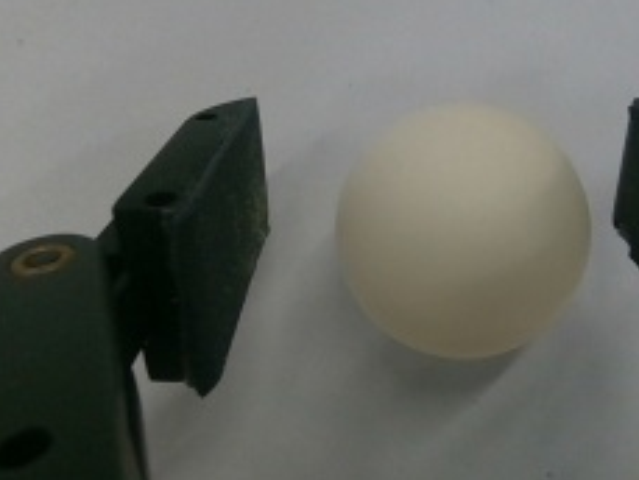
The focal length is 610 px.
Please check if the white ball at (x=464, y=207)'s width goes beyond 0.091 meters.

no

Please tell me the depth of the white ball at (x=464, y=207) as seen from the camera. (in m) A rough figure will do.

Roughly 0.08 meters.

